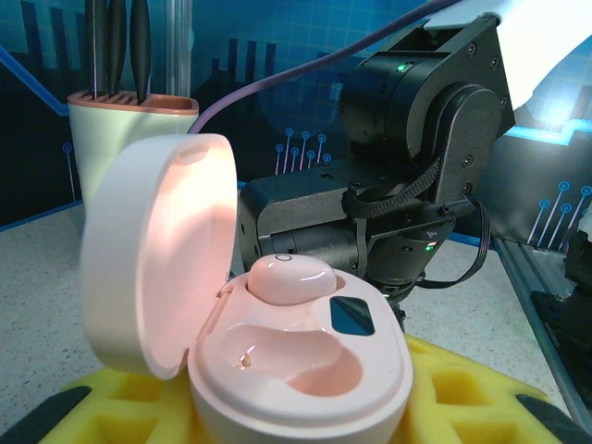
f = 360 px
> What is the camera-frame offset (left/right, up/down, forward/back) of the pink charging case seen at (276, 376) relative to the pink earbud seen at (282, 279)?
0 mm to the left, 13 mm down and 20 mm back.
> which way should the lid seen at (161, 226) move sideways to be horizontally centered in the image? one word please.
Right.
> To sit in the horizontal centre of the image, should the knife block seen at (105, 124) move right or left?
Right.
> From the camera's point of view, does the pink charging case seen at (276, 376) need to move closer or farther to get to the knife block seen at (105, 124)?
Farther.
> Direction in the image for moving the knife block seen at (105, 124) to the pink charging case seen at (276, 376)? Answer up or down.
Down.
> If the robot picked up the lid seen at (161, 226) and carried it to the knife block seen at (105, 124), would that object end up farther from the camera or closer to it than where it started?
Farther.
